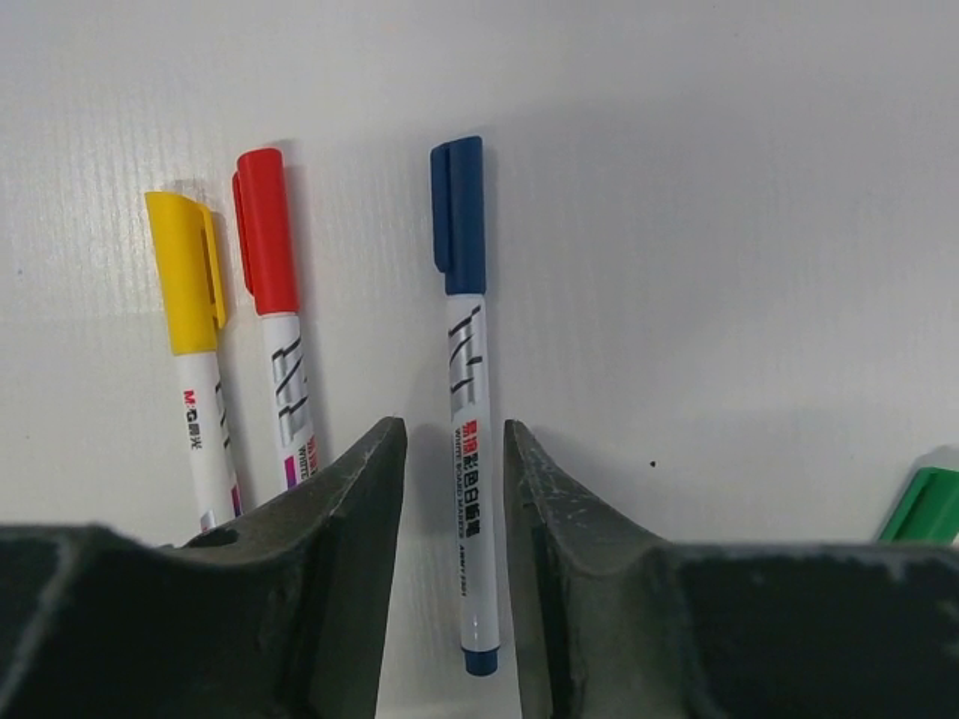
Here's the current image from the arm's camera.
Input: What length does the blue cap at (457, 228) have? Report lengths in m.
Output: 0.039 metres
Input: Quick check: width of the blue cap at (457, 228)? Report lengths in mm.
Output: 13 millimetres
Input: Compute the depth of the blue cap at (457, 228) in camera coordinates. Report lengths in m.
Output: 0.151 metres
